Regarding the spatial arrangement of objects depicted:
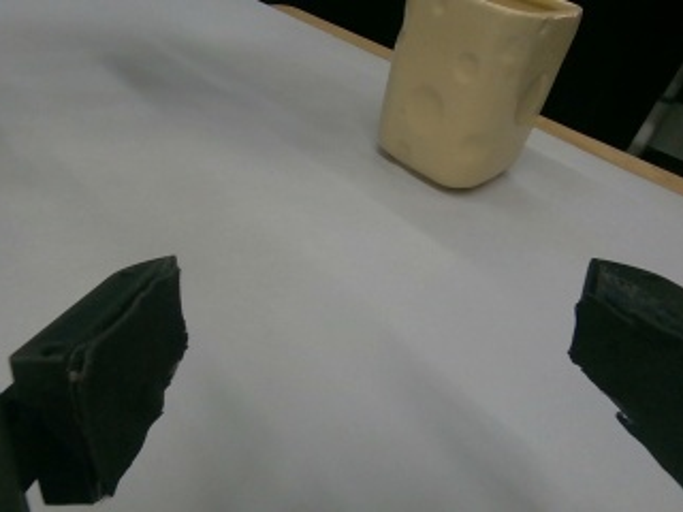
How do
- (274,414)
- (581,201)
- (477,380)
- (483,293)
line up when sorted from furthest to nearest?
(581,201) > (483,293) > (477,380) > (274,414)

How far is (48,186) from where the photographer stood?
242mm

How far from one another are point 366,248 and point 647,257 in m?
0.179

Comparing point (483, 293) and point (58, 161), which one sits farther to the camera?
point (58, 161)

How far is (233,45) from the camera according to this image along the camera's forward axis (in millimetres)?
460

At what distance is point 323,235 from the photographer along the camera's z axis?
0.820 feet

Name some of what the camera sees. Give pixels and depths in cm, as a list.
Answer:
- cup [474, 90]: 26.0 cm

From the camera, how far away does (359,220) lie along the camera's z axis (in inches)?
10.47

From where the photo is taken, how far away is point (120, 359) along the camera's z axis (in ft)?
0.225

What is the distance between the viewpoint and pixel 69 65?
364 mm

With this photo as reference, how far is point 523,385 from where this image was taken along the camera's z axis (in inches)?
7.67

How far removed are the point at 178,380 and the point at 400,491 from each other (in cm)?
8.7

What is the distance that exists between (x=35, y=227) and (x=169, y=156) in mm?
91

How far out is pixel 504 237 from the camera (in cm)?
27.7

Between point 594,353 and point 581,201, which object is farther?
point 581,201

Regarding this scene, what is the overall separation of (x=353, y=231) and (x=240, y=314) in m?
0.086

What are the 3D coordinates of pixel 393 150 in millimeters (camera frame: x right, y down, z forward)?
(35, -72, 315)

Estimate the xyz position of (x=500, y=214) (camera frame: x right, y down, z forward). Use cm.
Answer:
(10.1, -2.6, 29.8)
